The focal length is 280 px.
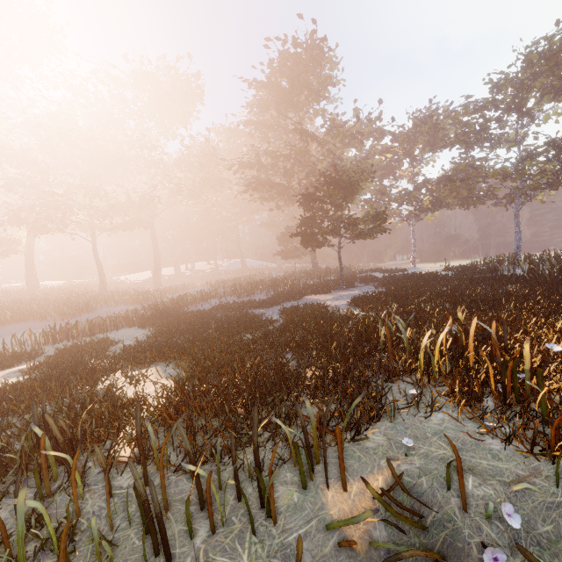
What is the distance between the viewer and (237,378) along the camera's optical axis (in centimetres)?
704

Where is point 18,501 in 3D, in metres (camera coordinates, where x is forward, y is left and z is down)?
(2.76, 2.58, 2.17)

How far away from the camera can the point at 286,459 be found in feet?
13.4

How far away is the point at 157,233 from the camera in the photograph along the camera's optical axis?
66.9 meters

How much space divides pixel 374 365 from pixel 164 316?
1666cm

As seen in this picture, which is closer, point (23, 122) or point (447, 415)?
point (447, 415)

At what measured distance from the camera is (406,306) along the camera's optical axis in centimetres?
1120

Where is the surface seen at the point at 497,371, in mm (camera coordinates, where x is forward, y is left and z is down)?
(5309, -4089, 1700)

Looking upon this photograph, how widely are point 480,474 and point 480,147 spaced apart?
3687cm

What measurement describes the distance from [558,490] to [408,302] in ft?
30.2

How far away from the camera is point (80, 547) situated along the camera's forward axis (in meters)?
3.16

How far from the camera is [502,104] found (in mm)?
25484

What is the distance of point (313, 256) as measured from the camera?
3788cm

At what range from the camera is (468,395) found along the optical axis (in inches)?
194

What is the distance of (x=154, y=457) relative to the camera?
4395mm

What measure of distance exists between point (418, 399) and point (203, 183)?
4516cm

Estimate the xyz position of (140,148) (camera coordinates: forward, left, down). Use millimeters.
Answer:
(37219, 18551, -17504)

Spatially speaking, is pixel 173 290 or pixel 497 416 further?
pixel 173 290

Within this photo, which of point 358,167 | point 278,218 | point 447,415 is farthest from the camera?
point 278,218

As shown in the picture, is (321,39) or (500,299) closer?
(500,299)

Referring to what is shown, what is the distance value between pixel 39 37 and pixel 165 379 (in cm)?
5602

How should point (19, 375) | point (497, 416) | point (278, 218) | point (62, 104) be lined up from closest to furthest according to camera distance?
1. point (497, 416)
2. point (19, 375)
3. point (62, 104)
4. point (278, 218)

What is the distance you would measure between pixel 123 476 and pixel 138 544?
1.36m
